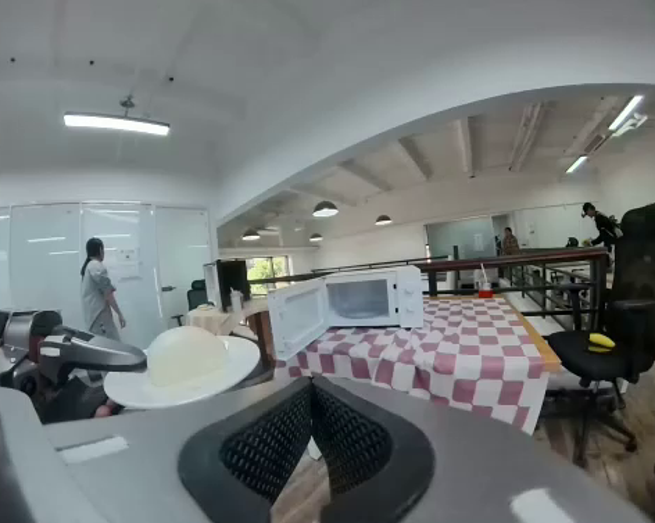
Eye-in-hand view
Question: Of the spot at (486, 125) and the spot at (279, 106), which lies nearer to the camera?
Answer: The spot at (279, 106).

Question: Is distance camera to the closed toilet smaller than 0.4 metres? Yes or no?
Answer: Not in view.

